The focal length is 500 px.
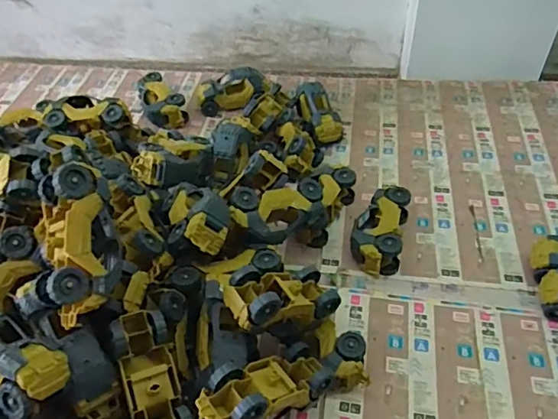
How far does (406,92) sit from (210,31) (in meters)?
1.379

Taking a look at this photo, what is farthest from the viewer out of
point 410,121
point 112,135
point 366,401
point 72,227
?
point 410,121

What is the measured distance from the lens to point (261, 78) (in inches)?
42.85

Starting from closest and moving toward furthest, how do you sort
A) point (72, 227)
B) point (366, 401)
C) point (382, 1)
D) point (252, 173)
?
point (72, 227)
point (366, 401)
point (252, 173)
point (382, 1)

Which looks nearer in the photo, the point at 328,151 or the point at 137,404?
the point at 137,404

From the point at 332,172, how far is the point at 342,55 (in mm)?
1511

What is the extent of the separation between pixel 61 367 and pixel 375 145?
71.5cm

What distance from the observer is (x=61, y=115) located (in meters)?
0.964

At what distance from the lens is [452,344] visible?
2.320 feet

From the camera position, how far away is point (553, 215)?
0.856 metres

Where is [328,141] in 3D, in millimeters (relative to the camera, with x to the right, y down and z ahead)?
(99, -136, 1006)

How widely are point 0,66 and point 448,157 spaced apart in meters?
1.146

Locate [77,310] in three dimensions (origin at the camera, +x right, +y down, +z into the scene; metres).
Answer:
(-0.211, 0.106, 0.524)

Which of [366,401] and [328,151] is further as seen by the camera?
[328,151]

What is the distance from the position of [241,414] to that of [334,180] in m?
0.463

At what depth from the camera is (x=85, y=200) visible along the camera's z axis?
54.7 cm

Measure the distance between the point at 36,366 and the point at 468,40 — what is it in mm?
1716

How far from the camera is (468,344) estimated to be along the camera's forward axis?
70.5 cm

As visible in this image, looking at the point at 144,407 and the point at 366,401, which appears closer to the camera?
the point at 144,407

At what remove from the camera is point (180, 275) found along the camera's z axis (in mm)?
674

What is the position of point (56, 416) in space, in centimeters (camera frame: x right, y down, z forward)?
(-26.2, 24.4, 58.9)

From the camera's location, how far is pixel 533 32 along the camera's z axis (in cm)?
169.2

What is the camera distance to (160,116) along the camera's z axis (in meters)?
1.074
